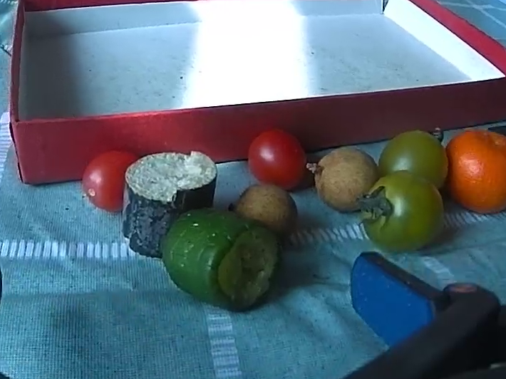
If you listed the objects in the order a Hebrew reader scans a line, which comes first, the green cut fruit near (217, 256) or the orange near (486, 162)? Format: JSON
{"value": "the orange"}
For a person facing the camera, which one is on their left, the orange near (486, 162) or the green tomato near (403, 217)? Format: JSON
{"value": "the orange"}
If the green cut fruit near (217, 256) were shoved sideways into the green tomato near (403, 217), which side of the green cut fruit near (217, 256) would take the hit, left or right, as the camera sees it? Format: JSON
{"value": "right"}
